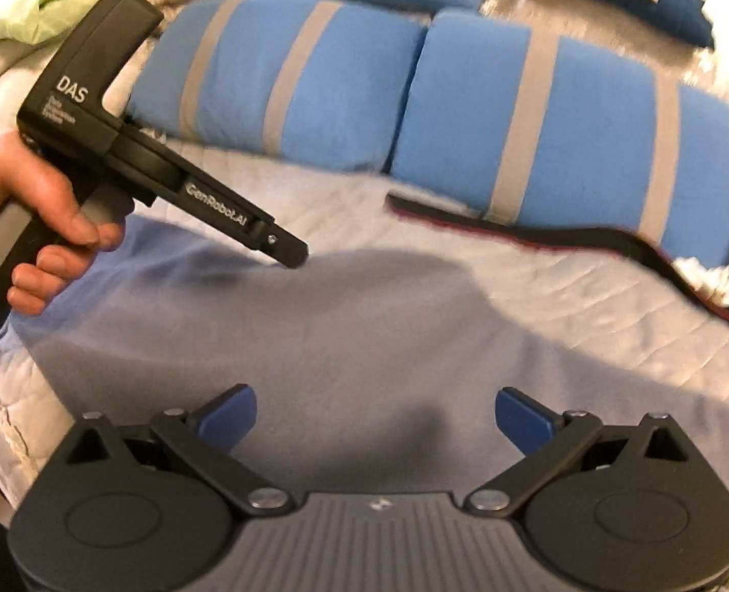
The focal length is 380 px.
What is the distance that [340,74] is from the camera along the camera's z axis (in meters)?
0.54

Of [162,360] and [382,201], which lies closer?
[162,360]

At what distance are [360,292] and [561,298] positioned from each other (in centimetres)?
23.9

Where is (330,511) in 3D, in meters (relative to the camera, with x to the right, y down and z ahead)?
(-0.006, 0.034, 0.053)

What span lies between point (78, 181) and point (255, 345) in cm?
13.3

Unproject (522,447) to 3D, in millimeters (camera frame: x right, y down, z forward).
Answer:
(49, 48, 105)

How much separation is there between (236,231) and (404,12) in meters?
0.67

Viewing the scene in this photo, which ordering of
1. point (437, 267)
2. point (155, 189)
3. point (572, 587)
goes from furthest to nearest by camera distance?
point (437, 267) > point (155, 189) > point (572, 587)

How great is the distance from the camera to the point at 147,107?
62.2cm

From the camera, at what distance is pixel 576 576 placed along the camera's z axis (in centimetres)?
3.4

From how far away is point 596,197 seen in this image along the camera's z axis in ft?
1.44

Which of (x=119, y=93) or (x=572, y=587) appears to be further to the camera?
(x=119, y=93)

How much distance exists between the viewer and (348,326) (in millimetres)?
209

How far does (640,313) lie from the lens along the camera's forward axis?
32.8 cm

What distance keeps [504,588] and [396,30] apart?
2.275ft

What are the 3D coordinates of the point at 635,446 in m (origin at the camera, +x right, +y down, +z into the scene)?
(0.060, 0.034, 0.064)

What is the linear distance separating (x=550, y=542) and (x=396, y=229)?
0.42 meters

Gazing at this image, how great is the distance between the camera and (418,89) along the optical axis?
51.6 centimetres

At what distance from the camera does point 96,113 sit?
0.412 feet

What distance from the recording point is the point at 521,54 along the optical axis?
0.45m

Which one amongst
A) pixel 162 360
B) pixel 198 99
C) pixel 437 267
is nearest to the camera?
pixel 162 360

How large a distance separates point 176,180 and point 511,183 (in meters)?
0.46

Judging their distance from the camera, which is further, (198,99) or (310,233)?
(198,99)
